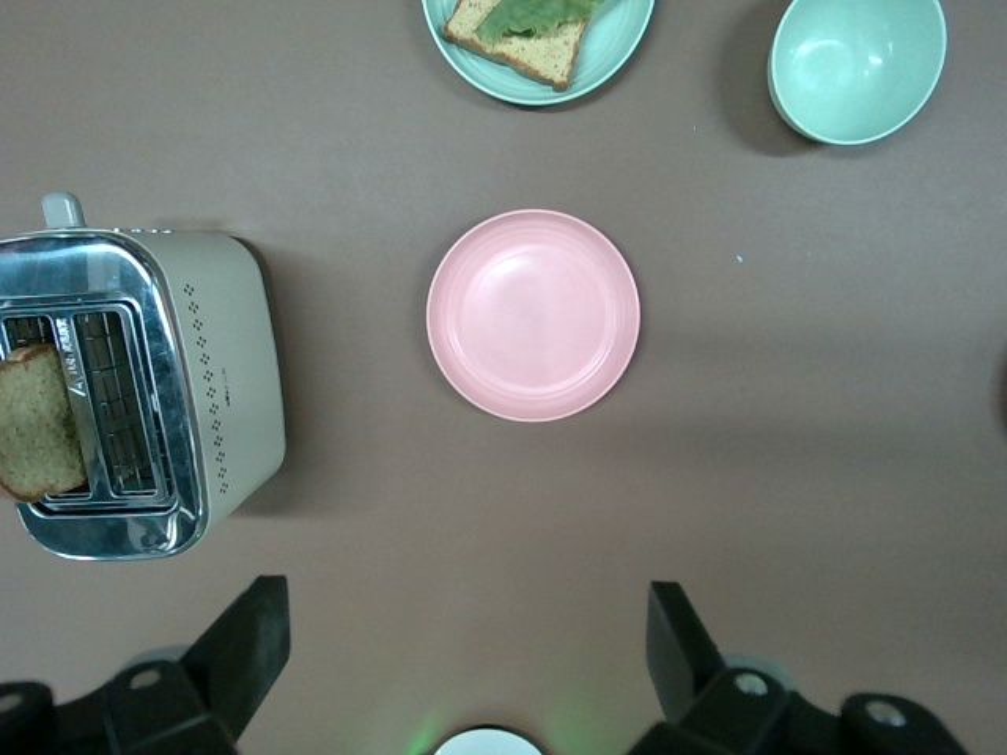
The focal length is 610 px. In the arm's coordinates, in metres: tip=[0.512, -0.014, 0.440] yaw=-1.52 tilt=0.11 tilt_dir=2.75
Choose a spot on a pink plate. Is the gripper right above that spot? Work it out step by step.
Pink plate: at (534, 315)
Where the gripper would land: (518, 364)
Error right in the picture ~ 0.015 m
Error up in the picture ~ 0.048 m
Picture right, in the arm's axes = (cos(yaw), sin(yaw)) = (cos(-1.52), sin(-1.52)) = (0.051, -0.999)
Picture up, in the arm's axes = (-sin(yaw), cos(yaw)) = (0.999, 0.051)
Move = error right * picture right + error up * picture up = 0.015 * (0.051, -0.999) + 0.048 * (0.999, 0.051) = (0.049, -0.013) m
Target = tip + move = (0.512, -0.014) + (0.049, -0.013) = (0.561, -0.027) m
Length of the move = sqrt(0.049**2 + (-0.013)**2) = 0.051 m
Lined up (within 0.02 m)? 0.051 >= 0.02, so no
